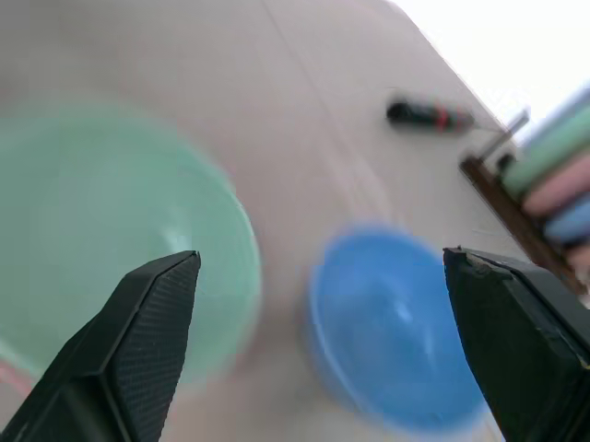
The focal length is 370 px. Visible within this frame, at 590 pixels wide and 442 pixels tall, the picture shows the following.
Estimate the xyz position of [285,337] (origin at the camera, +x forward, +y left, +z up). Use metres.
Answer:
(0.224, 0.003, -0.072)

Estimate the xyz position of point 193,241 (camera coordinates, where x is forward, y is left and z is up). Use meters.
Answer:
(0.227, 0.060, -0.013)

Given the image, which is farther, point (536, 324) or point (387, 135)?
point (387, 135)

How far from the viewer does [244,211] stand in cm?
26.0

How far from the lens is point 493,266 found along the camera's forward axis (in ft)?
0.258

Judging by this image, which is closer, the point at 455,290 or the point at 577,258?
the point at 455,290

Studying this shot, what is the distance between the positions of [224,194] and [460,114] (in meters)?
0.406

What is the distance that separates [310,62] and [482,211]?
271mm

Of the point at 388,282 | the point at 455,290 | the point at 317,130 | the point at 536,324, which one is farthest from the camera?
the point at 317,130

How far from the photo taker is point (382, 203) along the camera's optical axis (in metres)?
0.350

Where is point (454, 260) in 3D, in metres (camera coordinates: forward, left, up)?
(0.096, -0.044, -0.011)

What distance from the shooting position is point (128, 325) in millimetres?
64

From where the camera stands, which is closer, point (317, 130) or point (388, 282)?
point (388, 282)

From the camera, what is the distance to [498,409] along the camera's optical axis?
0.074 metres

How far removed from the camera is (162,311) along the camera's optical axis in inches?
2.97

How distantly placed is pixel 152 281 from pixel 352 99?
0.396 m

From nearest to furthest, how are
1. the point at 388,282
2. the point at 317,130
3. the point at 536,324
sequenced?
the point at 536,324, the point at 388,282, the point at 317,130

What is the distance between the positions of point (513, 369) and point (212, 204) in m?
0.198

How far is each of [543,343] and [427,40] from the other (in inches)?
29.42

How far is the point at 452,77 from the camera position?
0.628 meters

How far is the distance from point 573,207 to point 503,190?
80 millimetres

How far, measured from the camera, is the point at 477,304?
8.3 cm

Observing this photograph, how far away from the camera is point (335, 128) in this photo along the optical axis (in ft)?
1.248
